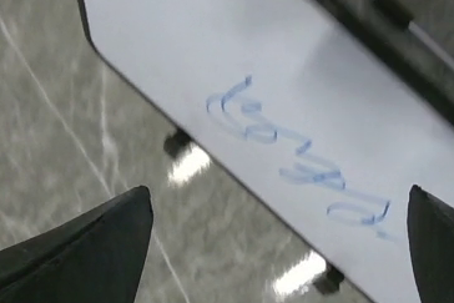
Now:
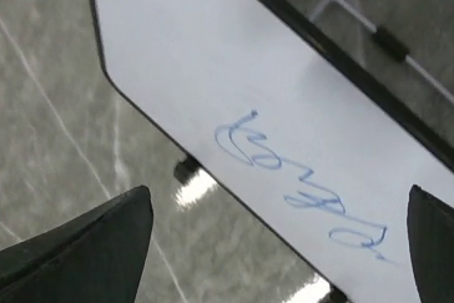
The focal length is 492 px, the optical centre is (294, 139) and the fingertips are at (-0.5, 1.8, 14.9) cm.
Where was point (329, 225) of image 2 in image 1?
[328, 201]
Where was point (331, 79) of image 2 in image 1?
[338, 48]
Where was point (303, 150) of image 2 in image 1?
[301, 118]
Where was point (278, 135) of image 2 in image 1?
[274, 103]
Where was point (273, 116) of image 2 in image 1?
[270, 84]
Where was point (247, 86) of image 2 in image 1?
[242, 55]
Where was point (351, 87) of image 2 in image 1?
[360, 54]
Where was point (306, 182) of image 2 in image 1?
[303, 156]
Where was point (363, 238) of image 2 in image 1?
[364, 214]
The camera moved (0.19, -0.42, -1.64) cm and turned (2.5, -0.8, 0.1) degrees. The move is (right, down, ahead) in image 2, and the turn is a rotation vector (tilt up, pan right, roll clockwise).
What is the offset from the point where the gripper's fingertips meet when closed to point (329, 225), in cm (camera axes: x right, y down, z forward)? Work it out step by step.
Same point in image 1: (328, 201)
Lens distortion: small
Corrected for the turn = (328, 201) rotated by (-2.5, 0.8, -0.1) degrees = (335, 223)
Parallax in x = 335 - 329 = 6 px, too small to triangulate
Estimated depth ≈ 28.2 cm
Right of the camera = (x - centre x) × depth / focal length = (329 - 294) × 28.2 / 492 = 2.0 cm
Down from the camera = (y - centre y) × depth / focal length = (225 - 139) × 28.2 / 492 = 4.9 cm
From the fingertips = (right, down, depth) - fingertips = (2.0, 4.9, 28.2) - (-0.5, 1.8, 14.9) = (2.5, 3.1, 13.3) cm
Is that point where the fingertips would close? no
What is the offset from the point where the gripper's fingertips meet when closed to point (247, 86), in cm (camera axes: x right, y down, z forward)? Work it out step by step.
Same point in image 1: (242, 55)
Lens distortion: small
Corrected for the turn = (242, 55) rotated by (-2.5, 0.8, -0.1) degrees = (249, 77)
Parallax in y = 77 - 86 = -9 px, too small to triangulate
Estimated depth ≈ 23.0 cm
Right of the camera = (x - centre x) × depth / focal length = (247 - 294) × 23.0 / 492 = -2.2 cm
Down from the camera = (y - centre y) × depth / focal length = (86 - 139) × 23.0 / 492 = -2.5 cm
From the fingertips = (right, down, depth) - fingertips = (-2.2, -2.5, 23.0) - (-0.5, 1.8, 14.9) = (-1.7, -4.3, 8.1) cm
Is that point where the fingertips would close? no
